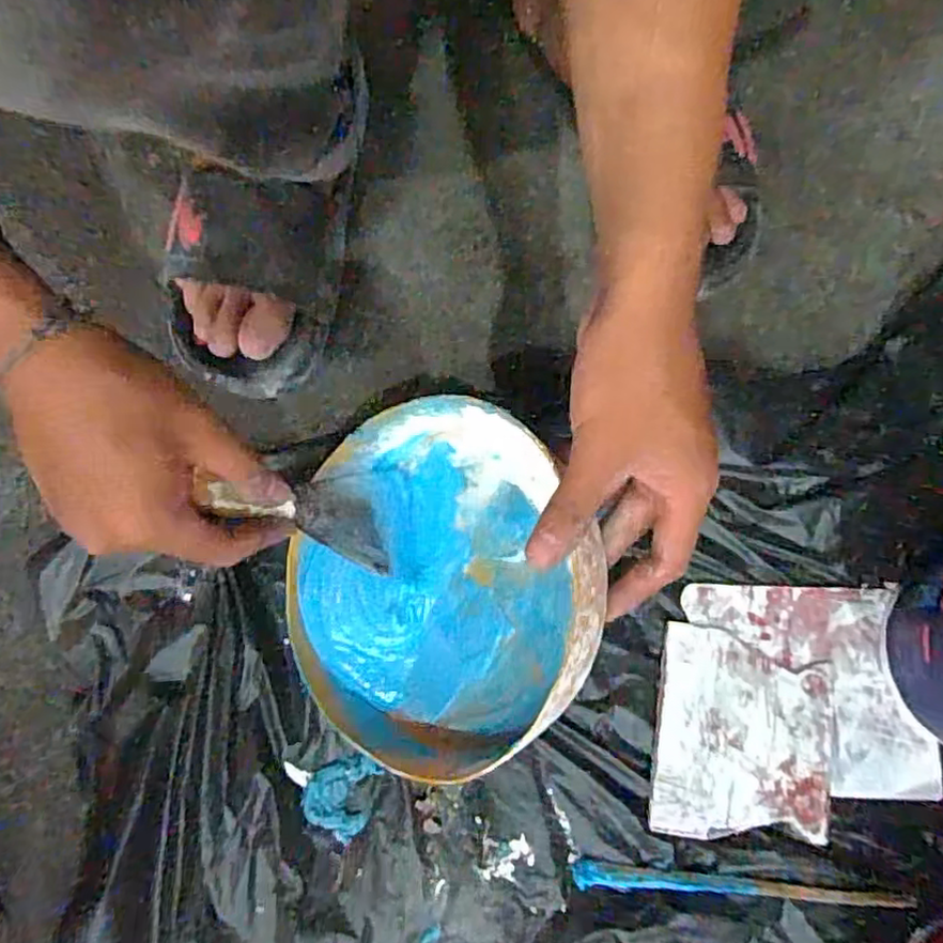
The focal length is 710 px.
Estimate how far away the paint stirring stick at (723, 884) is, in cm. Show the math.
Edge pixels: (572, 877), (914, 897)
Real size ≈ 20.2 cm
Size in pixels = √((914 - 572)² + (897 - 877)²) = 343 px
Depth = focal length · real size / size in pixels = 710 · 20.2 / 343 = 41.8 cm
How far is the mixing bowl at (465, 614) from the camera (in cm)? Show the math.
Edge pixels: (447, 395), (447, 785)
Real size ≈ 22.7 cm
Size in pixels = 785 - 395 = 390 px
Depth = focal length · real size / size in pixels = 710 · 22.7 / 390 = 41.3 cm
